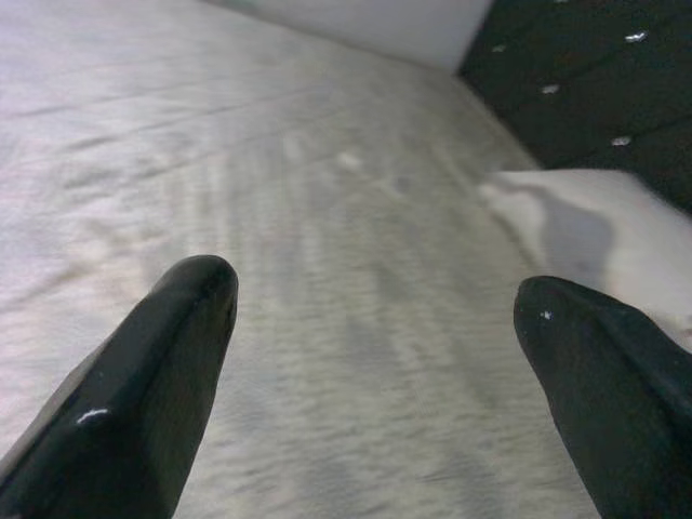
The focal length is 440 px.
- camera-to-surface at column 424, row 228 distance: 0.756 m
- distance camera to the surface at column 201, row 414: 0.084 m
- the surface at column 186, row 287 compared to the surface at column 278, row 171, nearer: the surface at column 186, row 287
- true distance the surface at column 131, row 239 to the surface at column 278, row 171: 0.275 m
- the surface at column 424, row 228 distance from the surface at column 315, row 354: 0.352 m
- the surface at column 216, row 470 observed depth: 0.368 m
